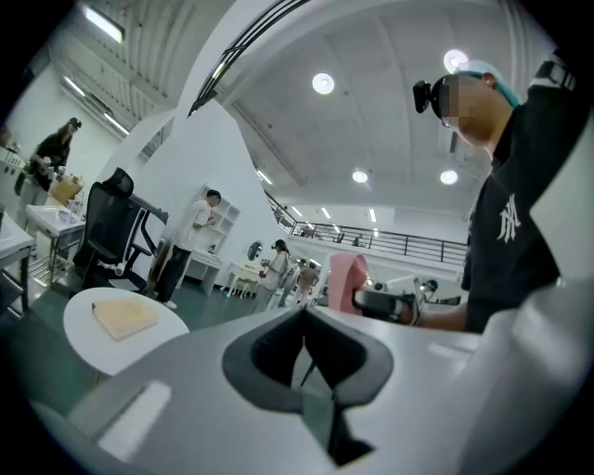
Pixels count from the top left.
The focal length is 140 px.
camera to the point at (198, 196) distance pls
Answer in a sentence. The point at (198, 196) lies at roughly 2.30 metres from the camera.
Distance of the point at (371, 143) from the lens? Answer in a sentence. From where the picture was taken, the point at (371, 143) is about 4.15 metres away.
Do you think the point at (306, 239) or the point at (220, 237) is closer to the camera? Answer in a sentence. Of the point at (306, 239) and the point at (220, 237), nearest the camera position is the point at (220, 237).
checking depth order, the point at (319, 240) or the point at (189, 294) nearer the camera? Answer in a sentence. The nearer to the camera, of the point at (319, 240) and the point at (189, 294), is the point at (189, 294).
